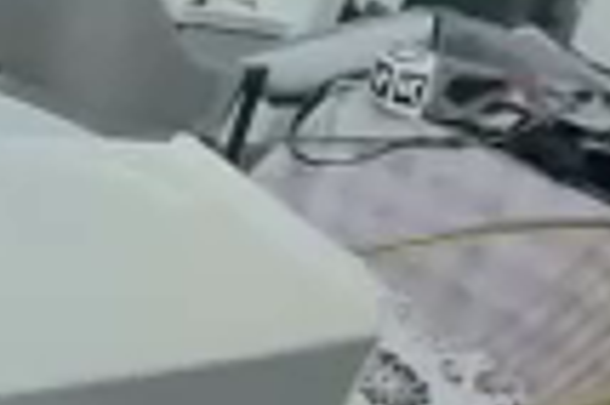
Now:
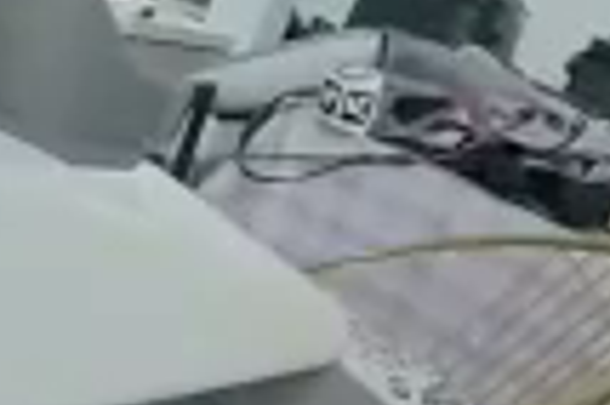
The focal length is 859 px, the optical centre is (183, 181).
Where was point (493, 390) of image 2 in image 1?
[548, 375]
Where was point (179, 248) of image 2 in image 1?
[214, 221]
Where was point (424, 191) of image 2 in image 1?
[479, 173]
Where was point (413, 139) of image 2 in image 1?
[467, 121]
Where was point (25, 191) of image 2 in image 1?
[58, 162]
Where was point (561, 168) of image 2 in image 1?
out of view
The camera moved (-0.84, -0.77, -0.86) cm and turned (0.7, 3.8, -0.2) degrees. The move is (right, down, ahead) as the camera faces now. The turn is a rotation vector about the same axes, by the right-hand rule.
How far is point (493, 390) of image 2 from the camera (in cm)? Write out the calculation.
Match in image 1: (548, 375)
Lens distortion: too large to triangulate
Estimated depth ≈ 117.3 cm
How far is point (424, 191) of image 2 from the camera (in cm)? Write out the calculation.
Match in image 1: (479, 173)
Lens distortion: too large to triangulate
Estimated depth ≈ 122.8 cm
